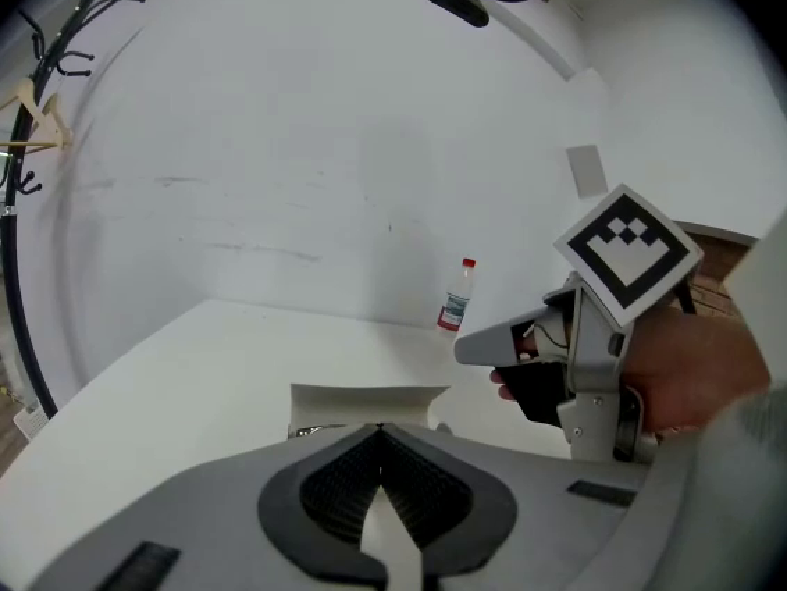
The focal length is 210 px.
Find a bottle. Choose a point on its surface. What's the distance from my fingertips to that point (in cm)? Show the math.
Where the fingertips would meet: at (393, 410), depth ~ 11.0 cm
Bottle: at (459, 289), depth ~ 52.1 cm
Forward = object depth - fingertip depth = 52.1 - 11.0 = 41.1 cm
Right of the fingertips ~ 20.0 cm
Down from the fingertips ~ -11.6 cm
Total distance = sqrt(forward**2 + right**2 + down**2) = sqrt(41.1**2 + 20.0**2 + (-11.6)**2) = 47.2 cm
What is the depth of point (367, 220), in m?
0.508
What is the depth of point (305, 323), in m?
0.469
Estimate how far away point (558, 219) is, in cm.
67.6
